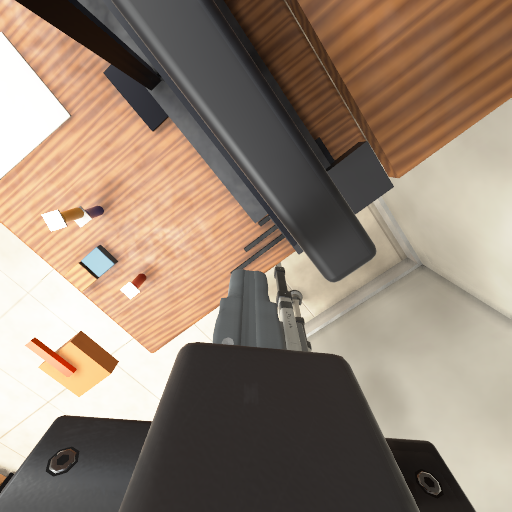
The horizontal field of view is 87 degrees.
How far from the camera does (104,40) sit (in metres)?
0.348

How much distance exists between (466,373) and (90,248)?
48.02 inches

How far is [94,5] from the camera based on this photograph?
19.97 inches

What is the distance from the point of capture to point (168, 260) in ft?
2.309

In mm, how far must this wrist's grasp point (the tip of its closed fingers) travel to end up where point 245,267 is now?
547

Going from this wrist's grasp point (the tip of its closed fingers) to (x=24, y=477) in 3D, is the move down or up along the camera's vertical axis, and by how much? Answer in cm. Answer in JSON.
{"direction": "down", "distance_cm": 2.0}

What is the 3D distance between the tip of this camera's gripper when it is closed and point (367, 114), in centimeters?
24.6

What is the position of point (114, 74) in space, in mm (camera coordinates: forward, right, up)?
(549, -289, 371)

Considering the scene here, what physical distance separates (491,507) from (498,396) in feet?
0.939

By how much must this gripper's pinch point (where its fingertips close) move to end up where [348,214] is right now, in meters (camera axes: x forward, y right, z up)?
(0.005, 0.065, 0.043)

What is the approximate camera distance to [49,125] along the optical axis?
1.917 feet

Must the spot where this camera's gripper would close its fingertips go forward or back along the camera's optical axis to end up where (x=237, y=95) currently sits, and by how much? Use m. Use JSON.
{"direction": "back", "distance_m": 0.020}

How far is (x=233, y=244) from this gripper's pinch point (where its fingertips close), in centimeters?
52.8

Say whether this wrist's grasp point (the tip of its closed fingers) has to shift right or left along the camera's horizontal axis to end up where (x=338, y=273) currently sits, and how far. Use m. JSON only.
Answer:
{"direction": "right", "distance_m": 0.062}

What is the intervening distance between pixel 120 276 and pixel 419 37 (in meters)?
0.744

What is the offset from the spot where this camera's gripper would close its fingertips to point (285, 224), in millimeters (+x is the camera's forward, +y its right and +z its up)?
(10, 25, 37)

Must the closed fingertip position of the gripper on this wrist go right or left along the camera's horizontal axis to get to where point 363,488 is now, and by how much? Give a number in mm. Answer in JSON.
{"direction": "right", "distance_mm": 17}

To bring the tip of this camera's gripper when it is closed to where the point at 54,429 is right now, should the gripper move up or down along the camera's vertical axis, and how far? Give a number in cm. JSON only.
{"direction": "down", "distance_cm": 1.7}

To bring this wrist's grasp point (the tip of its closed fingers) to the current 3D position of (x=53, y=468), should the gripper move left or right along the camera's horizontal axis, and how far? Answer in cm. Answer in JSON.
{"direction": "left", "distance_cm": 2.9}

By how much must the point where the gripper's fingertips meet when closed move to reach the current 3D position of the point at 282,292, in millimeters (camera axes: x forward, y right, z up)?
(850, 106, -122)
